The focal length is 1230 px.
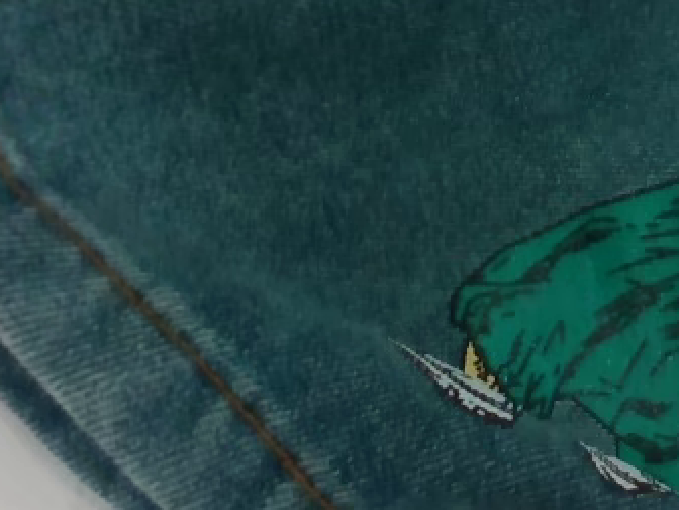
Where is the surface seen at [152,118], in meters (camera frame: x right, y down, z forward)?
(-0.026, -0.019, 0.175)

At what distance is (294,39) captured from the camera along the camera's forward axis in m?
0.18

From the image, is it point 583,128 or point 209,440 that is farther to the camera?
point 583,128

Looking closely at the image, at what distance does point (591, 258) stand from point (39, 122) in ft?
0.29

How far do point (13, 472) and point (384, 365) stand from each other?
5.2 cm

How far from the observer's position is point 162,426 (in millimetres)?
166

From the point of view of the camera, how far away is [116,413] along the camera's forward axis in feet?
0.54

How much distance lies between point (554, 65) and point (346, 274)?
5.2 cm

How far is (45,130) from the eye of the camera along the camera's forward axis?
0.17 meters

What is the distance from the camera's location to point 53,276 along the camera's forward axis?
16.5 cm

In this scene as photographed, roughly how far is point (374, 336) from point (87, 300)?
0.139 ft

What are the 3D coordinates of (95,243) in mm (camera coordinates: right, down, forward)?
(-32, -2, 167)

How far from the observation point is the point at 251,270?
0.18 meters

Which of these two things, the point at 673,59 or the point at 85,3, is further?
the point at 673,59

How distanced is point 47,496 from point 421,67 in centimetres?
8.3

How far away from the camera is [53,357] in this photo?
0.537 feet

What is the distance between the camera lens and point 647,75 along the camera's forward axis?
0.21 meters

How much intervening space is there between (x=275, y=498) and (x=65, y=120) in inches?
2.27

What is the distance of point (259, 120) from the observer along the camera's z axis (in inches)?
7.14

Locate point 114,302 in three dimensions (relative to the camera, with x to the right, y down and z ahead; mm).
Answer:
(-30, 6, 166)
